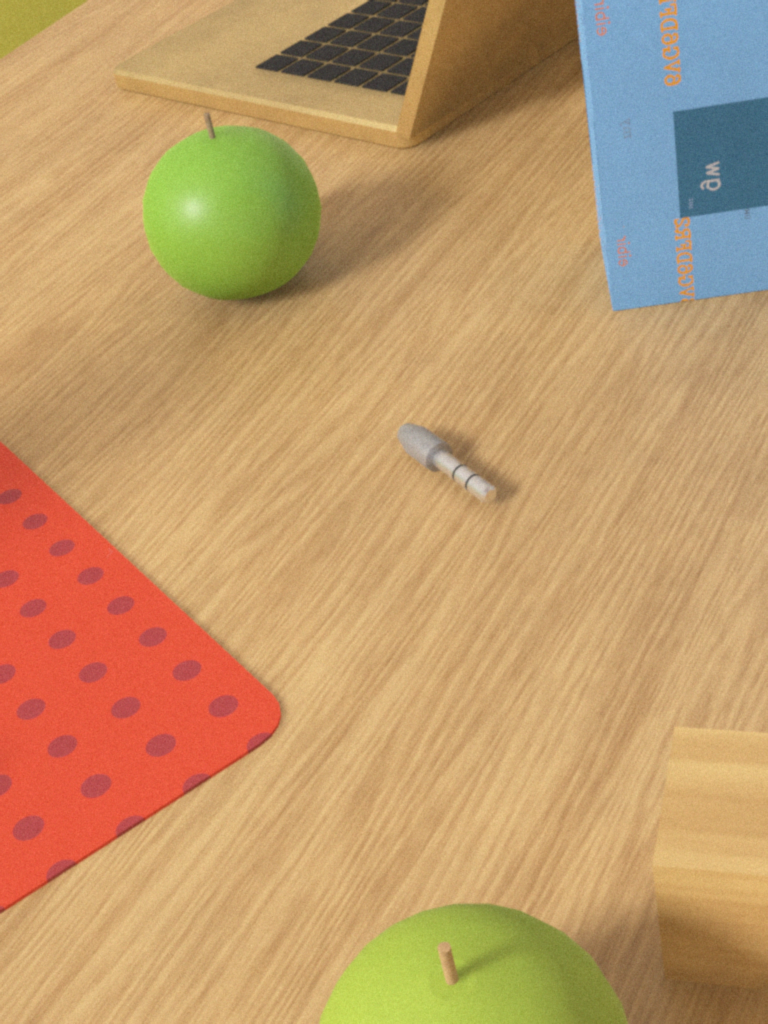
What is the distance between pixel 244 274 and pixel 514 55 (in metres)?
0.224

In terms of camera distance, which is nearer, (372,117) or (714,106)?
(714,106)

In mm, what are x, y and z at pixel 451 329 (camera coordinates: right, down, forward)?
(26, -70, 600)

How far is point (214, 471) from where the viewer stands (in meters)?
0.553

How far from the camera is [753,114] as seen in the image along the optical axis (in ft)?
1.770

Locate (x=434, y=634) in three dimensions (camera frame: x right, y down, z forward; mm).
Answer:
(15, 37, 466)

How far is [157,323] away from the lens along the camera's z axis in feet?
2.116

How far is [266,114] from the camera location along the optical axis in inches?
30.86

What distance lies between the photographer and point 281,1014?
370 mm

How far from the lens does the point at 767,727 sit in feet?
1.359

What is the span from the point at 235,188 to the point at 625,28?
164 mm

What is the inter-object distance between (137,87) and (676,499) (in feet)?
1.552

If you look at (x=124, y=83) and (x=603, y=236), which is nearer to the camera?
(x=603, y=236)

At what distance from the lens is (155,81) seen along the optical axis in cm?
83.1

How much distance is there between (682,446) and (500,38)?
0.296m

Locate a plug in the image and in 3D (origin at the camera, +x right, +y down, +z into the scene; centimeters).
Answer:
(443, 460), at (2.0, -1.7, 52.0)

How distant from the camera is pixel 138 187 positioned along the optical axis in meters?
0.754
